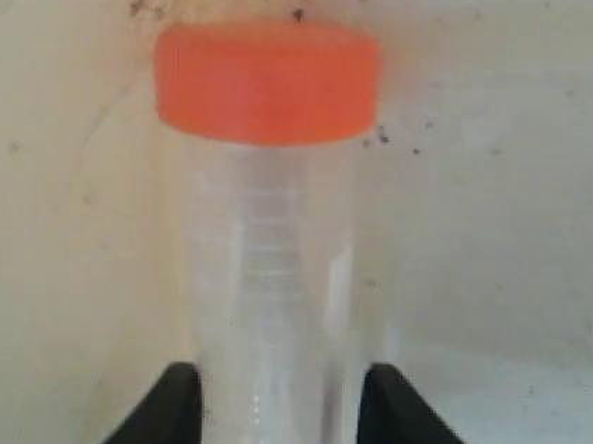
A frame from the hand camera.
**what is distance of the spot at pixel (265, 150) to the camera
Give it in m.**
0.096m

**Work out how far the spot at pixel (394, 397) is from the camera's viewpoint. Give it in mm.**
102mm

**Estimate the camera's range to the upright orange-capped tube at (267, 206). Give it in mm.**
100mm

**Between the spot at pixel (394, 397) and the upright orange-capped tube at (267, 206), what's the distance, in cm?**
3.4cm

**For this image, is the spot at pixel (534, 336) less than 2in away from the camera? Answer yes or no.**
no

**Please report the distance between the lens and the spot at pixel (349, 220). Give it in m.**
0.113m

